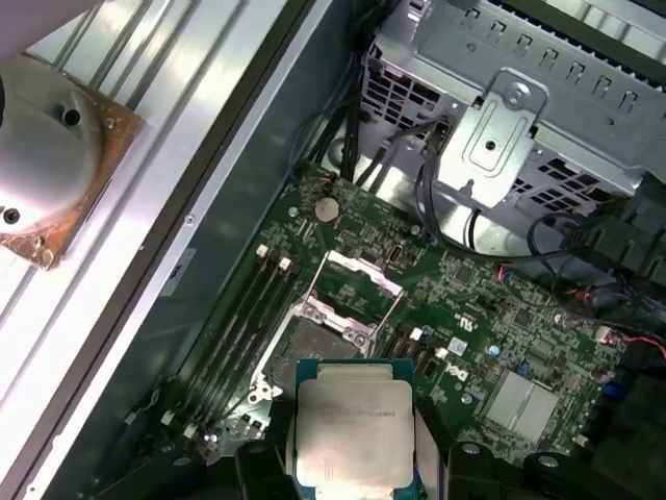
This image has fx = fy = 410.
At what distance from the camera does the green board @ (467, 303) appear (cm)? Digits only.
33.3

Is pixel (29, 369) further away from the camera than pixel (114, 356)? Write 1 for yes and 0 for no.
1

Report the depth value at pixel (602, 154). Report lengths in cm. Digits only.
25.8

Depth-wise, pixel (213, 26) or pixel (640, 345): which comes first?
pixel (640, 345)

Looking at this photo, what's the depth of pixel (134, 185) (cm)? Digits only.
36.4

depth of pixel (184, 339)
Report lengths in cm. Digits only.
31.6

